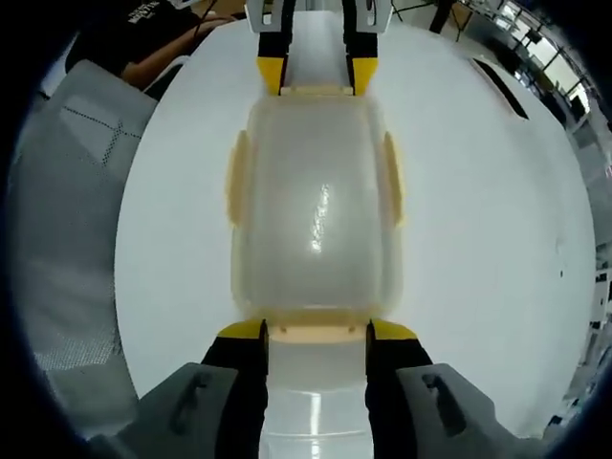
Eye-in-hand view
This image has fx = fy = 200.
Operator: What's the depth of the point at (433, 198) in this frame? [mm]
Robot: Its depth is about 136 millimetres.
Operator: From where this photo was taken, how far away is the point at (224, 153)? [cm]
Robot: 14.5 centimetres.
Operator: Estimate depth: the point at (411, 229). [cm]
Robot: Approximately 13.2 centimetres.
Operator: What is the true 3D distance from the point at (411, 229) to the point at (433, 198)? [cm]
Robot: That's roughly 3.4 centimetres.
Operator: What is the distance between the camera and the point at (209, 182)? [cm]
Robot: I'd say 14.1 centimetres.
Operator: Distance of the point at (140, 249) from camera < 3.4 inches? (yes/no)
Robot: No
